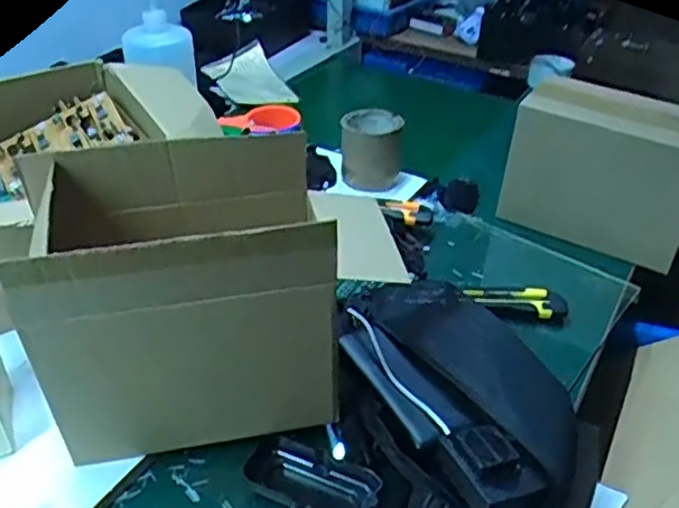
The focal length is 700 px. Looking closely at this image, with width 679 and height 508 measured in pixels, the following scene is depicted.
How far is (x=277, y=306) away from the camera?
0.508 m

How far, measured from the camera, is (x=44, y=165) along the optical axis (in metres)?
0.536

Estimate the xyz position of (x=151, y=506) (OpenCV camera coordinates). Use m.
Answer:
(-0.153, 0.206, 0.571)

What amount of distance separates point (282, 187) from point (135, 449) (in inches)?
9.91

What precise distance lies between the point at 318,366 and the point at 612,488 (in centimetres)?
35.8

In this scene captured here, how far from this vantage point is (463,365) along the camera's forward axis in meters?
0.640

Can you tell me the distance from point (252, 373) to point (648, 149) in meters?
0.572

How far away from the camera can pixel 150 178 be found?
1.853 ft

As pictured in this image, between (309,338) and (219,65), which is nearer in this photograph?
(309,338)

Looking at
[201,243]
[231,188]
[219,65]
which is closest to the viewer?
[201,243]

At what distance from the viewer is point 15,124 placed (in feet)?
2.483

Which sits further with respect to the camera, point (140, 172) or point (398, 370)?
point (398, 370)

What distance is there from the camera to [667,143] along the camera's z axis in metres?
0.801

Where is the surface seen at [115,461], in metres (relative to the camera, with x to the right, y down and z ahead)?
(-0.185, 0.172, 0.580)

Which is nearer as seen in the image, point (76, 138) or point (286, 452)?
point (286, 452)

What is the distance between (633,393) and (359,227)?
0.450m

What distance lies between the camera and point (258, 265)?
1.572 ft

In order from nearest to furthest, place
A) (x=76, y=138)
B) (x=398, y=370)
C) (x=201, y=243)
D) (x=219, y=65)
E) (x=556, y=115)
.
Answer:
1. (x=201, y=243)
2. (x=398, y=370)
3. (x=76, y=138)
4. (x=556, y=115)
5. (x=219, y=65)

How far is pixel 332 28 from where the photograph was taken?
1459mm

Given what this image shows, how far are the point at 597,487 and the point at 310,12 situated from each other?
1139 mm

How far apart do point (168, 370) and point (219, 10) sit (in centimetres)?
88.8

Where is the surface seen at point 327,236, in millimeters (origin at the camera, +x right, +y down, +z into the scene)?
(-8, -12, 470)

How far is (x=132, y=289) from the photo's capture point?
476 mm
